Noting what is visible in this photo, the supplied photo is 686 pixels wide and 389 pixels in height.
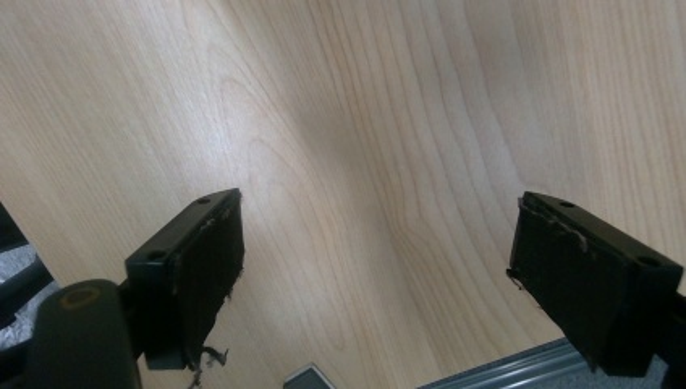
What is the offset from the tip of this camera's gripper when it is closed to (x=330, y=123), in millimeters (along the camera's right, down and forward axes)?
(-14, -40, 54)

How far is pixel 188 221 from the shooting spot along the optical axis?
7.7 centimetres

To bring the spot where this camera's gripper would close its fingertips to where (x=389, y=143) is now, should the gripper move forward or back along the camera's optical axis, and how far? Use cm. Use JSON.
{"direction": "forward", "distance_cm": 5.8}

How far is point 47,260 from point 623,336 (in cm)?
23.0

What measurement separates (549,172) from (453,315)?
9.3 centimetres

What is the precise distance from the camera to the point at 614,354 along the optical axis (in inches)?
2.61

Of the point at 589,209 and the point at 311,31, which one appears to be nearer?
the point at 311,31

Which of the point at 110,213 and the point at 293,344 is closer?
the point at 110,213

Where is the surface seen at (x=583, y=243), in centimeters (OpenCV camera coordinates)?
(5.0, 1.0, 7.2)

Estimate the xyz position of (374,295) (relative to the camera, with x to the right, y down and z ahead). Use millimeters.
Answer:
(18, 56, 193)

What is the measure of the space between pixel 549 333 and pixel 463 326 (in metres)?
0.05

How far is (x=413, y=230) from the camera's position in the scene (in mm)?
184

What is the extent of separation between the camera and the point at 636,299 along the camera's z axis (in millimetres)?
62

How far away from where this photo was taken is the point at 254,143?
16.7cm

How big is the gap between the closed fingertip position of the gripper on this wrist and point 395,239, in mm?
76

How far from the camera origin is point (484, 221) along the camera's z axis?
0.605 ft

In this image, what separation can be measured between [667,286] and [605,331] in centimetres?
1.4

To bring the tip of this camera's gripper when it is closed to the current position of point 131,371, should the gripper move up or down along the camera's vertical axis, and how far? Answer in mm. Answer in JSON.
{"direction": "down", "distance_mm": 17}

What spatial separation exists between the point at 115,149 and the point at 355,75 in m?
0.12

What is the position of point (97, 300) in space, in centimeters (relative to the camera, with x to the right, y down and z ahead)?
(-4.2, 1.8, 6.0)

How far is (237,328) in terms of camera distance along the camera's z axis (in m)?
0.19

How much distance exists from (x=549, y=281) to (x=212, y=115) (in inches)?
5.77

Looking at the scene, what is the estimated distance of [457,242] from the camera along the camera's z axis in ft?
0.61

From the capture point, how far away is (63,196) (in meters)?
0.17
